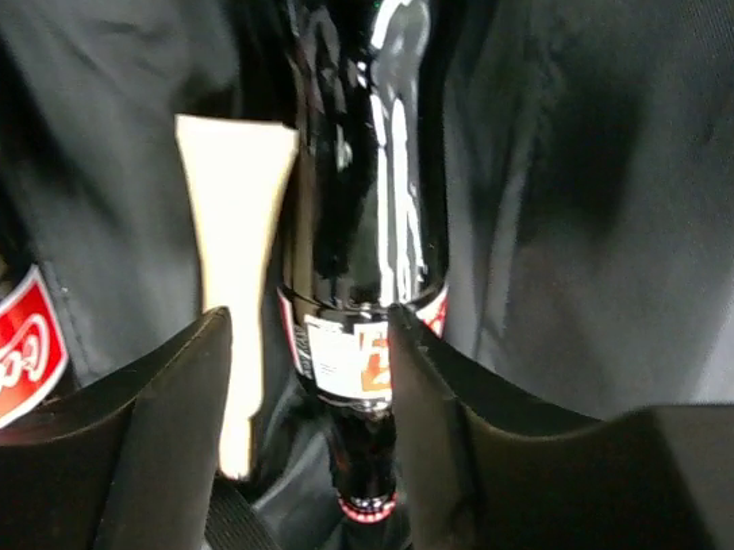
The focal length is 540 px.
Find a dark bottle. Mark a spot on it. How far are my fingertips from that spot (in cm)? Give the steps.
Where the fingertips would meet: pixel (309, 316), depth: about 14.9 cm
Dark bottle: pixel (367, 243), depth: about 15.9 cm
Forward = object depth - fingertip depth = 15.9 - 14.9 = 1.0 cm
Right of the fingertips: about 1.7 cm
Down from the fingertips: about -2.0 cm
Distance = sqrt(forward^2 + right^2 + down^2) = sqrt(1.0^2 + 1.7^2 + (-2.0)^2) = 2.8 cm
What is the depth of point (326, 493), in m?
0.252
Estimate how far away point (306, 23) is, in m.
0.133
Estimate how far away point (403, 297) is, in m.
0.168
